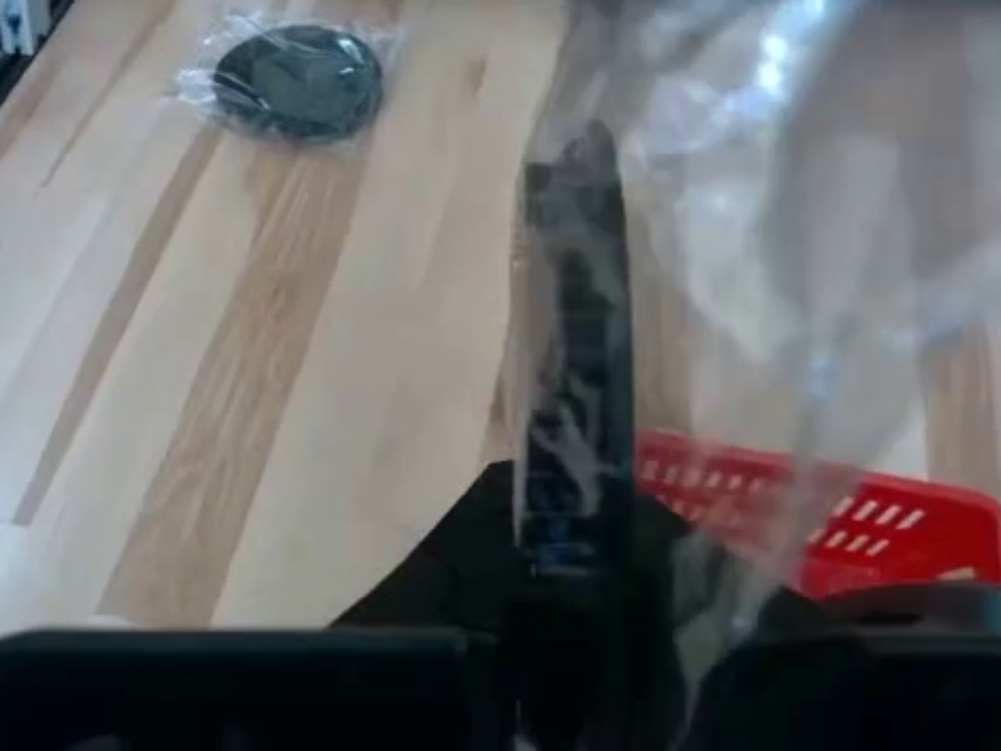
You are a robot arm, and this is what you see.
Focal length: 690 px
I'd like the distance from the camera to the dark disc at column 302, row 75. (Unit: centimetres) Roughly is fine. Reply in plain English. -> Estimated at 38 cm.
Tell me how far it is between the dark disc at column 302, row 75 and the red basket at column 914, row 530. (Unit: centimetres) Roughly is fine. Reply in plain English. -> 36 cm
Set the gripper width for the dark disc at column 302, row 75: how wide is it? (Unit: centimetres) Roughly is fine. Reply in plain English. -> It's about 9 cm across.
